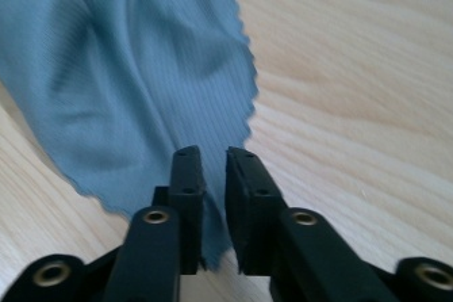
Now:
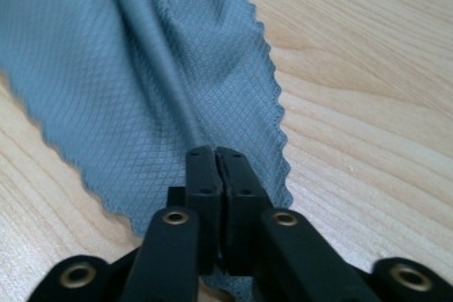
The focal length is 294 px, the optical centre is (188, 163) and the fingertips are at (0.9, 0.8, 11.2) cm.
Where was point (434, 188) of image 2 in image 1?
[442, 213]
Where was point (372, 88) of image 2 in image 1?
[382, 118]
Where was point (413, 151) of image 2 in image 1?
[421, 177]
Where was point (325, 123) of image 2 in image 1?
[338, 150]
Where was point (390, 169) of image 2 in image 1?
[400, 195]
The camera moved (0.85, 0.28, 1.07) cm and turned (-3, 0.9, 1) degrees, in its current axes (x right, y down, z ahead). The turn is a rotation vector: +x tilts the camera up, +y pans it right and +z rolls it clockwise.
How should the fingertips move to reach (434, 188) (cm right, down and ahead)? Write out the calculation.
Same point in image 1: (442, 213)
Lens distortion: small
With the camera's turn undone = (442, 213) rotated by (3, -0.9, -1) degrees = (433, 192)
Parallax in y = 192 − 188 = 4 px, too small to triangulate
Estimated depth ≈ 11.9 cm
Right of the camera = (x − centre x) × depth ÷ focal length = (434 − 188) × 11.9 ÷ 294 = 10.0 cm
Down from the camera = (y − centre y) × depth ÷ focal length = (188 − 163) × 11.9 ÷ 294 = 1.0 cm
From the fingertips = (right, down, depth) − fingertips = (10.0, 1.0, 11.9) − (0.9, 0.8, 11.2) = (9.1, 0.2, 0.7) cm
Between the fingers? no
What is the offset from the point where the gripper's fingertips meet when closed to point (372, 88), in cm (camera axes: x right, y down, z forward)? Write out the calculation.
Same point in image 1: (382, 118)
Lens distortion: small
With the camera's turn undone = (382, 118) rotated by (3, -0.9, -1) degrees = (376, 99)
Parallax in y = 99 − 88 = 11 px
Pixels from centre = 99 − 163 = -64 px
Depth = (focal length × move down − pixels from centre × move ahead) ÷ parallax = (294 × 0.28 − (-64) × 1.07) ÷ 11 = (82.32 − (-68.48)) ÷ 11 = 150.8 ÷ 11 = 13.7 cm
Right of the camera = (x − centre x) × depth ÷ focal length = (372 − 188) × 13.7 ÷ 294 = 8.6 cm
Down from the camera = (y − centre y) × depth ÷ focal length = (88 − 163) × 13.7 ÷ 294 = -3.5 cm
From the fingertips = (right, down, depth) − fingertips = (8.6, -3.5, 13.7) − (0.9, 0.8, 11.2) = (7.7, -4.3, 2.5) cm
Between the fingers? no
